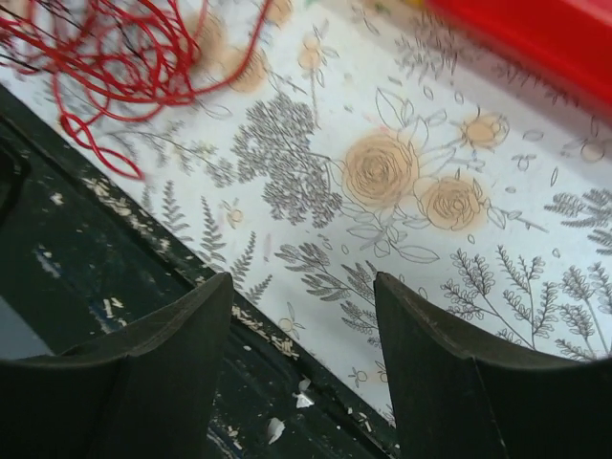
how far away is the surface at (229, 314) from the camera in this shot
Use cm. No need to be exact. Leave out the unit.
14
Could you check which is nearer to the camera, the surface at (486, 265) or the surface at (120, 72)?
surface at (486, 265)
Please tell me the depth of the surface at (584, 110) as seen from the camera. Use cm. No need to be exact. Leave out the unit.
17
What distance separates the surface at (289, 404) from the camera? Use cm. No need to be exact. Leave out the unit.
23
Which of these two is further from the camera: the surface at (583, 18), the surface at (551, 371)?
surface at (583, 18)
